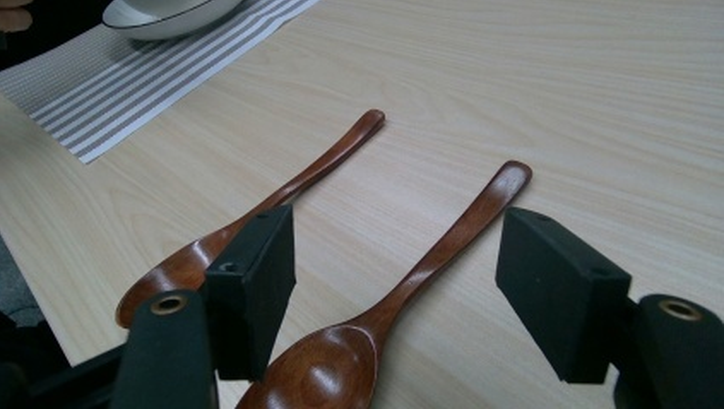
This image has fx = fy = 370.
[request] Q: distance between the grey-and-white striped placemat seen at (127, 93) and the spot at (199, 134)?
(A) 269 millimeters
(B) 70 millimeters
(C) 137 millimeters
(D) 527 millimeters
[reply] C
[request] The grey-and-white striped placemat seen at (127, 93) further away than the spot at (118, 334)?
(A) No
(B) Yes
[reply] B
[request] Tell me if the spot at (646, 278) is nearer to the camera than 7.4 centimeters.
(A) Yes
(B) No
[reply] B
